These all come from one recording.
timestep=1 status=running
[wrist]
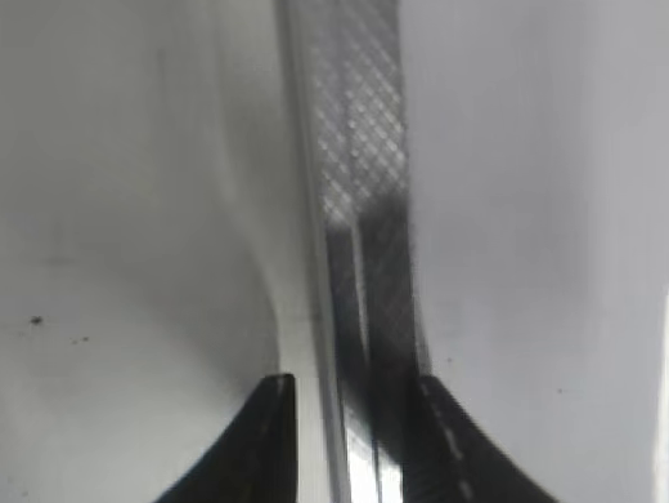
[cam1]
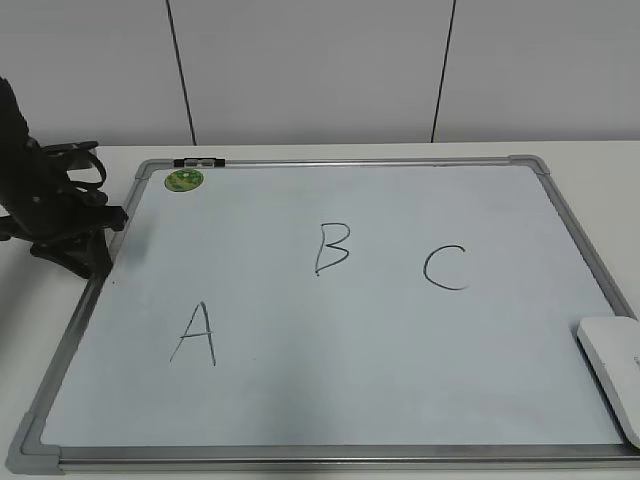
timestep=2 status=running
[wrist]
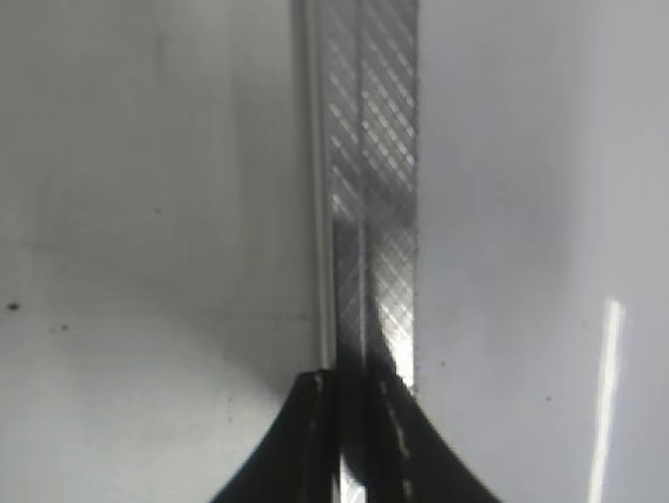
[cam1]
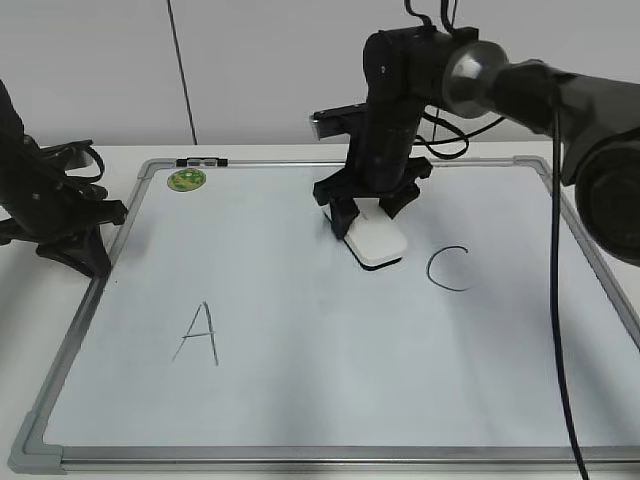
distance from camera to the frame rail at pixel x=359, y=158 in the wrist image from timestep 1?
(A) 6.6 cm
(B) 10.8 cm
B
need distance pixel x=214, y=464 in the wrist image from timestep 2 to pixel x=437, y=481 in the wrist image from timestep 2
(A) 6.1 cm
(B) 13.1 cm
A
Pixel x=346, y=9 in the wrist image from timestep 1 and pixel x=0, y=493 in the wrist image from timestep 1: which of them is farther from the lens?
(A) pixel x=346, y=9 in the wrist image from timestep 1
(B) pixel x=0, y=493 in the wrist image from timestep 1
B
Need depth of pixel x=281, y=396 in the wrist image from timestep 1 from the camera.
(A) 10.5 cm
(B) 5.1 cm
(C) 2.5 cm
A
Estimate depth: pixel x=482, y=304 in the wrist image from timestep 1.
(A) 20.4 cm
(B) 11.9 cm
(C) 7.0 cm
B
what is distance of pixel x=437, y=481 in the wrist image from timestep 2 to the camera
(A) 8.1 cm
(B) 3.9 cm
A
